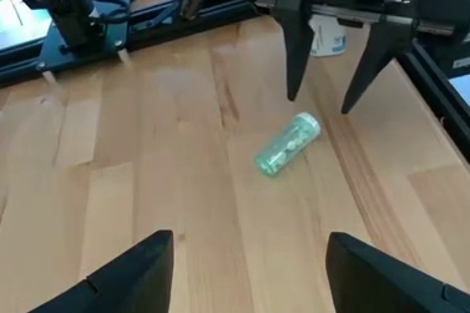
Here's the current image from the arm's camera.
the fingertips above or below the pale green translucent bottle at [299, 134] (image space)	below
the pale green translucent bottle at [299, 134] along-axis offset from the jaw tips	255 millimeters
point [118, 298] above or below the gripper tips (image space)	below
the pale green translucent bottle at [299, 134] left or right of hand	right
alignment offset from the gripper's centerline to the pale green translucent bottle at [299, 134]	64 millimeters right, then 26 millimeters down
